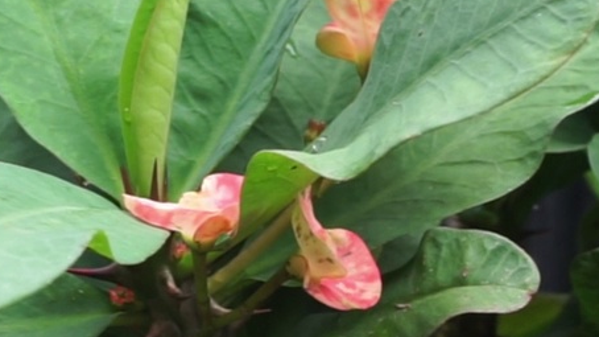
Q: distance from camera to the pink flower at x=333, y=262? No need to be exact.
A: 319mm
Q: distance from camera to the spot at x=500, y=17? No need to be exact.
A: 311mm
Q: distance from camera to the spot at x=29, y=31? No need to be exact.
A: 345mm
